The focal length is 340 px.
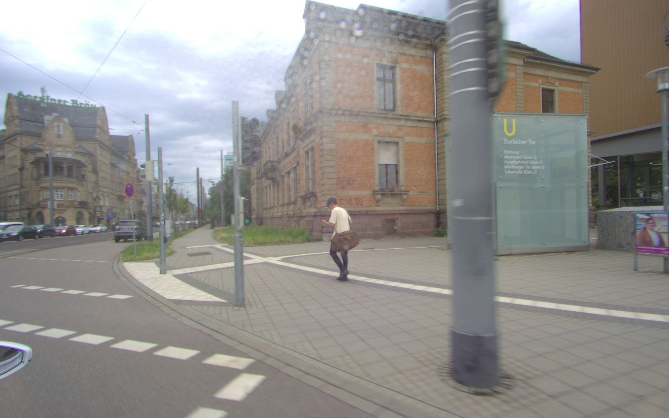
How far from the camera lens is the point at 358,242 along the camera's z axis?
7.34 metres

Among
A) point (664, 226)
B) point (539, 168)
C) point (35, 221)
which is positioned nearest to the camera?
point (664, 226)

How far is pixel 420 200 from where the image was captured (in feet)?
64.3

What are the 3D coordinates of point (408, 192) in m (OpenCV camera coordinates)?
(4.10, -1.20, 18.99)

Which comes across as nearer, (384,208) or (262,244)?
(262,244)

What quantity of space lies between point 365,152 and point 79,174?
66.6m

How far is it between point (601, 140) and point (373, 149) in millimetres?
25837

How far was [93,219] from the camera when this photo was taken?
7057 centimetres

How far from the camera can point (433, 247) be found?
1363 centimetres

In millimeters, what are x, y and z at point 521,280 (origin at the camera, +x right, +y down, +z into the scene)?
(3747, 1257, 6866)

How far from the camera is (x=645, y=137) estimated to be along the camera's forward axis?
2816 centimetres

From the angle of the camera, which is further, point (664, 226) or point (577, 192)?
point (577, 192)

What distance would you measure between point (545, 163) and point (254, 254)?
10272mm

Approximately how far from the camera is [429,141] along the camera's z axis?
19.8 metres

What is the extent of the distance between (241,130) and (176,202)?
38.6 m

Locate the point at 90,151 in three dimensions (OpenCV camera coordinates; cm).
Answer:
(-4723, -1188, 6598)

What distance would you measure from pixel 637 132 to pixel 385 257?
100 feet

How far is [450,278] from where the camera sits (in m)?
7.29

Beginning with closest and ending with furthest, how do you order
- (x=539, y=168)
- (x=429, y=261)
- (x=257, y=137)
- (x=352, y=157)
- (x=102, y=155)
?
(x=257, y=137), (x=429, y=261), (x=539, y=168), (x=352, y=157), (x=102, y=155)

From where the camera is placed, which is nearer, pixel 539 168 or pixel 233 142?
pixel 233 142

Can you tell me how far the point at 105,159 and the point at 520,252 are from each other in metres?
90.2

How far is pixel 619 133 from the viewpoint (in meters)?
29.6

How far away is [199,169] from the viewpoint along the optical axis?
7570 cm
